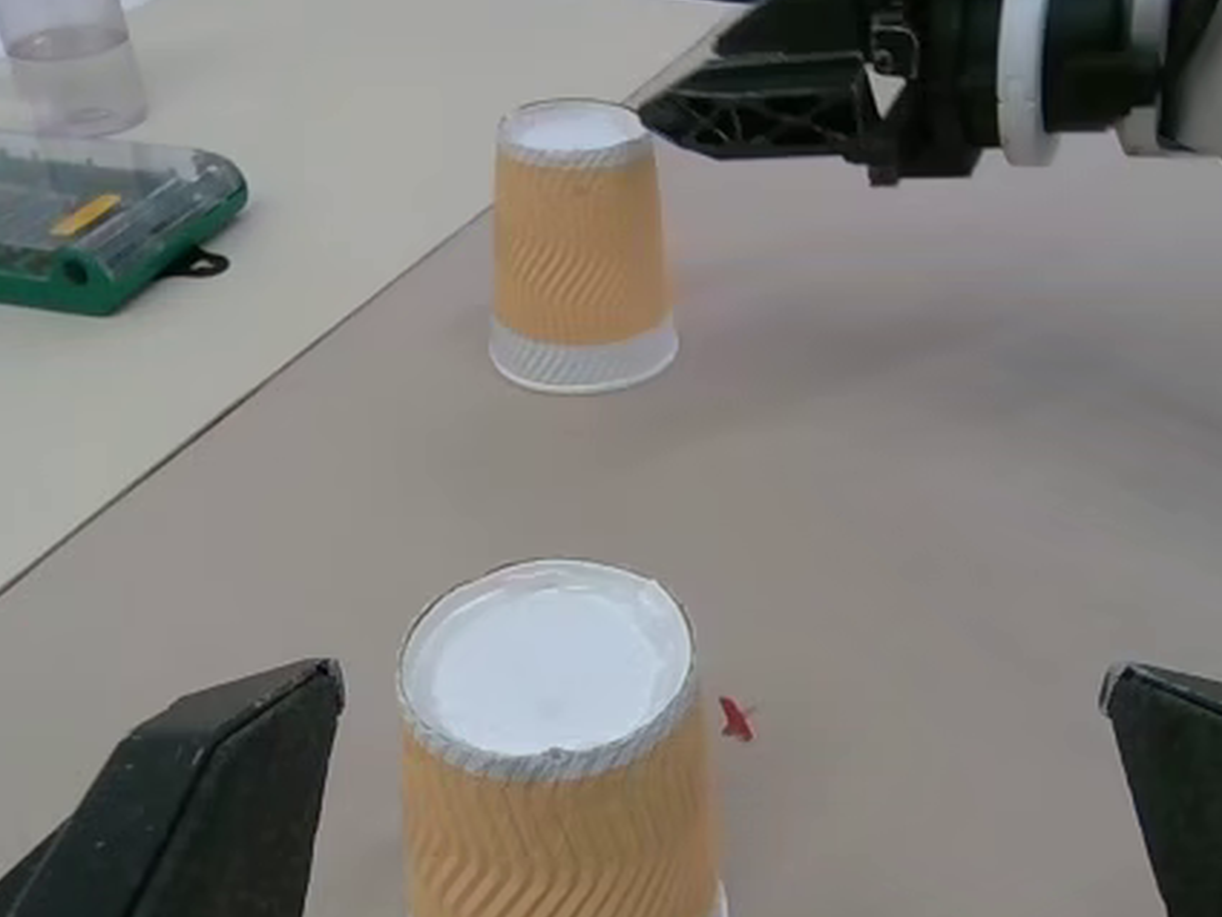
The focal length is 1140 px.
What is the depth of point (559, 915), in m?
0.195
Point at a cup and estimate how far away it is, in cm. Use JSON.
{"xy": [562, 800], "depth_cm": 18.2}
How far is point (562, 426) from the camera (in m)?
0.388
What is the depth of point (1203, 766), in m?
0.088
